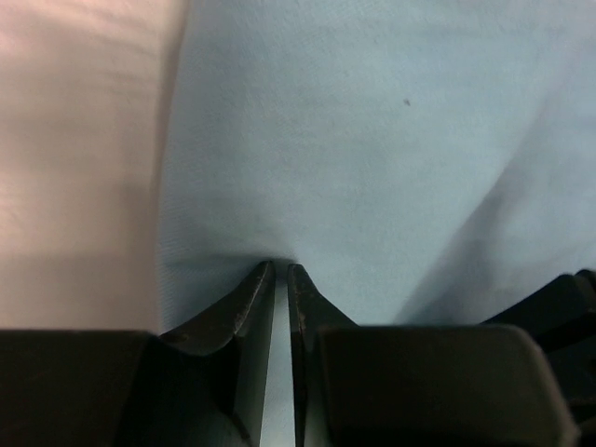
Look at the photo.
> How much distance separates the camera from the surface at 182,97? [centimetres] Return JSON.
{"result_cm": 11.5}
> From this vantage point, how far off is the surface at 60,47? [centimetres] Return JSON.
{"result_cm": 9.4}
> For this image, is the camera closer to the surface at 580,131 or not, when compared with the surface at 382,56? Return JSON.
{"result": false}
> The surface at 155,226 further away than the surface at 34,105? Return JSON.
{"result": true}
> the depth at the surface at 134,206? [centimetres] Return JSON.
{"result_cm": 11.7}
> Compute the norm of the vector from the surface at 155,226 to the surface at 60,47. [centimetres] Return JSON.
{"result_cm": 5.7}
